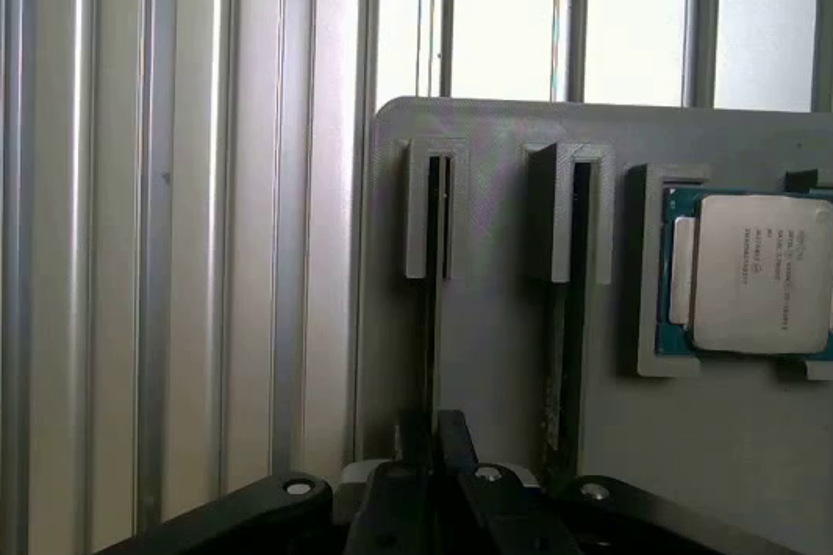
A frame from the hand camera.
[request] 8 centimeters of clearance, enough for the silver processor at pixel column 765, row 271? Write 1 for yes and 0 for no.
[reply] 1
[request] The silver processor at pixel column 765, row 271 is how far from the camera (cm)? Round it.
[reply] 16 centimeters.
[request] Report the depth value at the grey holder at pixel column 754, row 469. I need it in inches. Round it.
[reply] Approximately 7 inches.
